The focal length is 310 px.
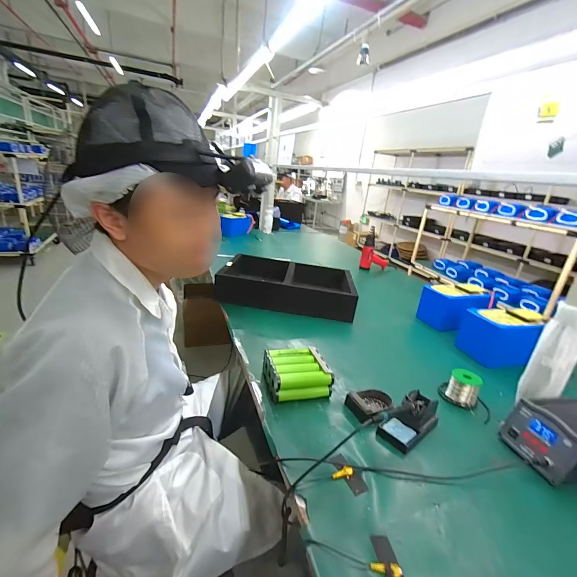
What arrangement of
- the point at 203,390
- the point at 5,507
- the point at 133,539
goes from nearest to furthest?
the point at 5,507 → the point at 133,539 → the point at 203,390

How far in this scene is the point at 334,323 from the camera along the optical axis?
1134mm

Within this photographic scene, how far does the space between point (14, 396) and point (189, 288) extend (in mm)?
1756

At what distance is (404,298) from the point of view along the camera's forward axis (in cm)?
171.4

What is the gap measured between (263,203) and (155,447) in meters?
2.09

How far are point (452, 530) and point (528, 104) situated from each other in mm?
847

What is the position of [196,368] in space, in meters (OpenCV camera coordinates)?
(-0.475, 0.415, 1.576)

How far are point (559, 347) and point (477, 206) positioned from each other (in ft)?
4.99

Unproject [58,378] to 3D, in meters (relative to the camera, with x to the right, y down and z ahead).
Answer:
(-0.270, 0.105, 0.358)

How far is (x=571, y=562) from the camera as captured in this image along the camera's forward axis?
44.7cm

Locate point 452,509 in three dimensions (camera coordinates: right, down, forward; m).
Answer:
(0.265, 0.357, 0.495)

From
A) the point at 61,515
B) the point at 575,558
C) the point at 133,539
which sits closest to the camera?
the point at 61,515

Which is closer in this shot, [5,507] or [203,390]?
[5,507]

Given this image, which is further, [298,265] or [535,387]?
[298,265]

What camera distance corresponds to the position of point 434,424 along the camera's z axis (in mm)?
680

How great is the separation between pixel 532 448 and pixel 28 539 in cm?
83.0

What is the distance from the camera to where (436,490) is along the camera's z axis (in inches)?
20.58

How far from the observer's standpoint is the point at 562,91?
62.0 centimetres

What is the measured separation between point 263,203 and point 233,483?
6.787 feet

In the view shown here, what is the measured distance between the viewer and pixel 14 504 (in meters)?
0.34

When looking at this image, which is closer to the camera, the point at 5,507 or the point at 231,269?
the point at 5,507

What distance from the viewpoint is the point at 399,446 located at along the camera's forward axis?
607 mm

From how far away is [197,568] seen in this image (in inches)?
21.84
